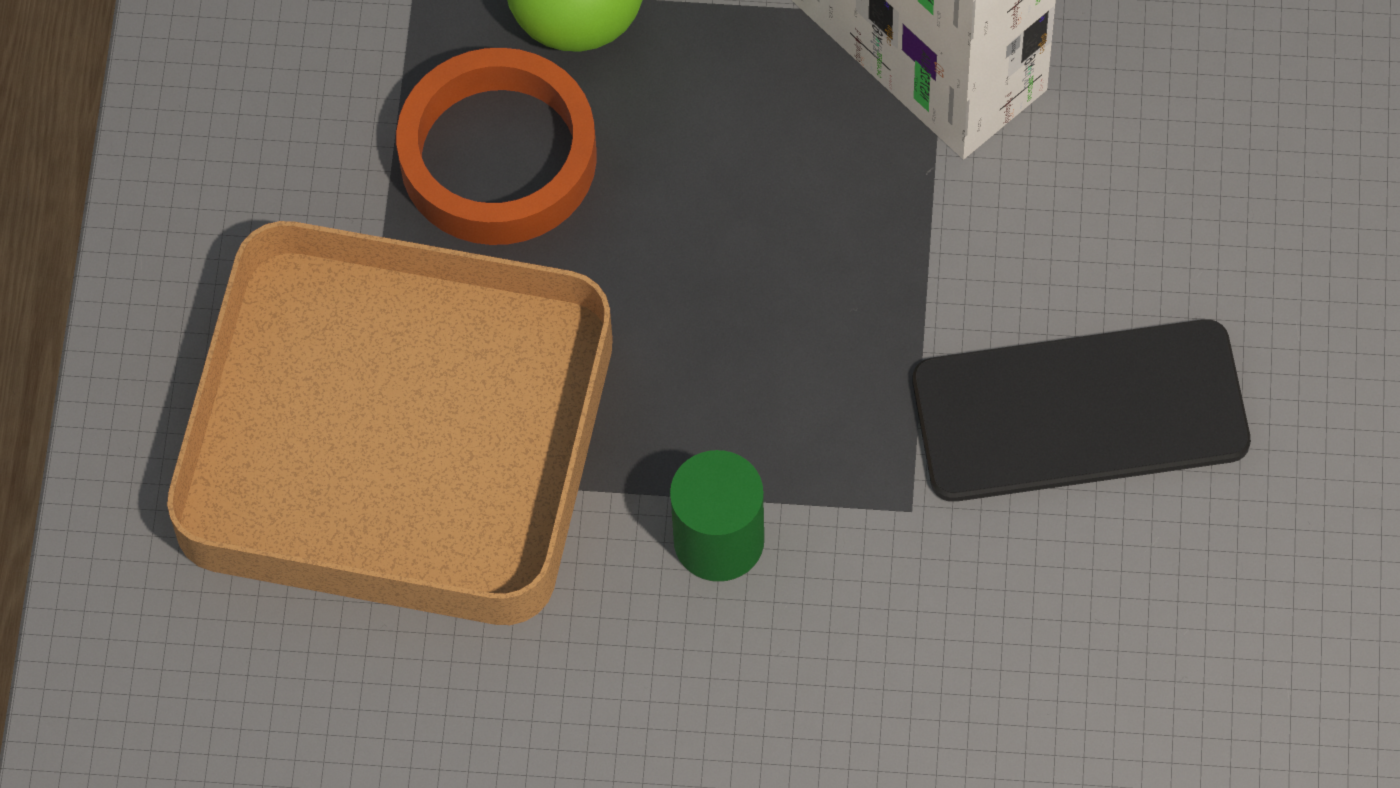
Going straight from the cylinder at x=717, y=515 to the phone at x=1080, y=410 covers 0.2 m.
The straight-line distance between point x=458, y=70 and point x=420, y=291 is 0.1 m.
By my estimate, the tray at x=392, y=422 is 2.2 m from the camera.
From the viewpoint of this photo, the cylinder at x=717, y=515 is 2.1 m away.
The actual distance between point x=93, y=381 and point x=403, y=543 is close to 0.2 m.
